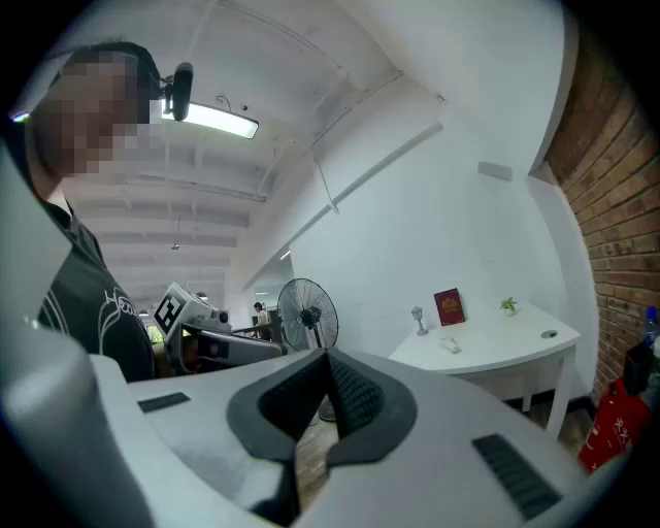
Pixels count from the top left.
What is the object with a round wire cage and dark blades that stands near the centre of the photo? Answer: The object is a fan.
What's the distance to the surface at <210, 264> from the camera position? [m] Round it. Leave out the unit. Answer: 3.9
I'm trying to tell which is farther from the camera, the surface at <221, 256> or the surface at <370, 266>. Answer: surface at <221, 256>
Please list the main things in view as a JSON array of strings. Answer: ["person with blurred face", "gripper", "standing fan", "white table", "dark red booklet", "small green plant", "ceiling light", "brick wall", "red bag or box", "black-and-white square marker"]
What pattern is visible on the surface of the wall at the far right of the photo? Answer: The wall at the far right shows a pattern of reddish-brown bricks laid in rows.
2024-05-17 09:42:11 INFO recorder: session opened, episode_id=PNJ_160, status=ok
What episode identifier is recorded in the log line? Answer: The episode identifier recorded in the log line is PNJ_160.
